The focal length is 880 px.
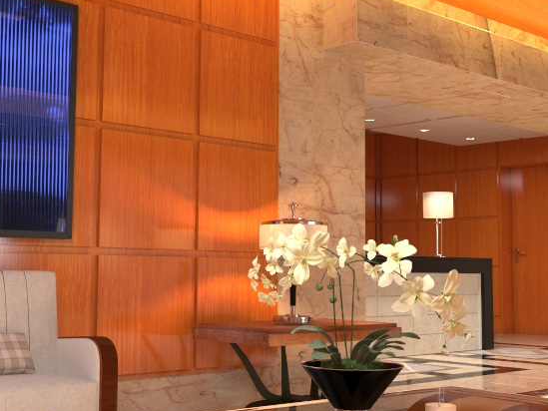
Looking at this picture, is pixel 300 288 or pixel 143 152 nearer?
pixel 143 152

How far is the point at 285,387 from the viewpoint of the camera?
18.5 feet

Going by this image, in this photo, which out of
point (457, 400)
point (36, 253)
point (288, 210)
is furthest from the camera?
point (288, 210)

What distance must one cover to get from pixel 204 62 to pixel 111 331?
1.98m

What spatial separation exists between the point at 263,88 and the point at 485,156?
8.83 m

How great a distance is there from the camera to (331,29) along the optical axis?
7061mm

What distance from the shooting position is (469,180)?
14856mm

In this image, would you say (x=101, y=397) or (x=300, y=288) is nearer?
(x=101, y=397)

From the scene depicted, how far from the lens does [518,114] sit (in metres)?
10.0

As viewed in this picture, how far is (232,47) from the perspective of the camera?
637 centimetres

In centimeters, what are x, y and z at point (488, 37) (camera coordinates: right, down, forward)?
(197, -155, 818)

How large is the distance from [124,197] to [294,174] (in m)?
1.64

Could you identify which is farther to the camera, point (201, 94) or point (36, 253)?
point (201, 94)

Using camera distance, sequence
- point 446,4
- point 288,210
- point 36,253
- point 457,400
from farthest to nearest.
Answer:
point 446,4, point 288,210, point 36,253, point 457,400

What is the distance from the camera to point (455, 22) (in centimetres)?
782

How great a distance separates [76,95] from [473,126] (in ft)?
25.3

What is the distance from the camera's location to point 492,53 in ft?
26.9

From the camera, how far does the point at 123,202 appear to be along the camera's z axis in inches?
222

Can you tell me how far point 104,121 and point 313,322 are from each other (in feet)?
6.44

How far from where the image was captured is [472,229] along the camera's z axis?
1476 centimetres

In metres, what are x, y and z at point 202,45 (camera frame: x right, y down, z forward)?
(-0.51, -1.13, 6.17)

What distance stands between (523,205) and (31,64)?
1086cm

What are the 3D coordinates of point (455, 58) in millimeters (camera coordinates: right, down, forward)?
(1586, -1290, 7791)
